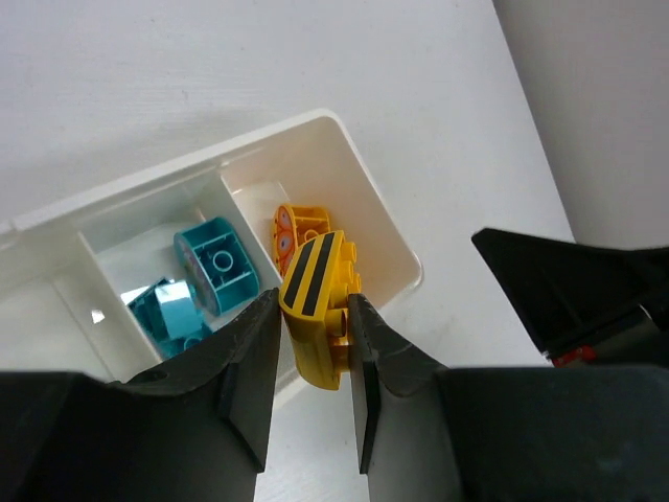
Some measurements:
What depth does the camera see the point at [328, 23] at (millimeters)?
roughly 429 millimeters
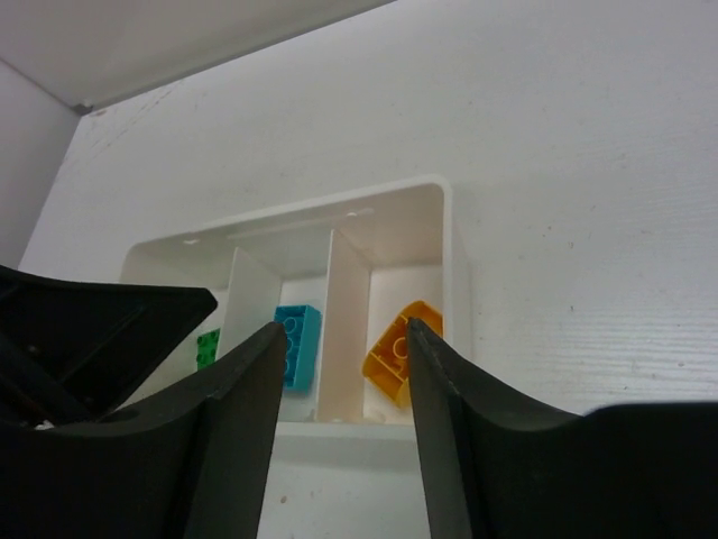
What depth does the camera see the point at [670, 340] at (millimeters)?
roughly 251 millimeters
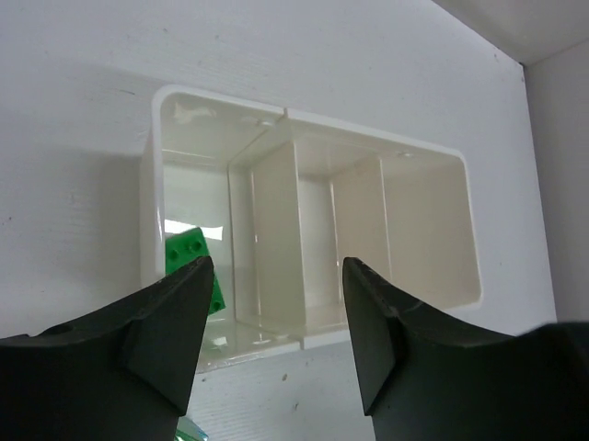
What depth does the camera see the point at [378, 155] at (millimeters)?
roughly 300 millimeters
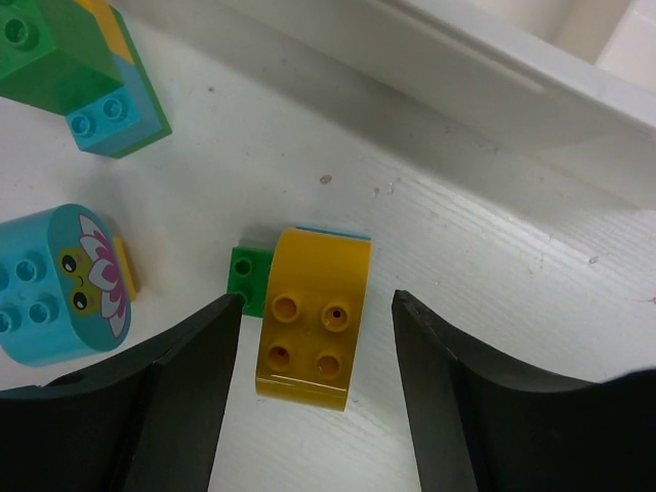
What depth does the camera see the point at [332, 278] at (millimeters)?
roughly 142 millimeters
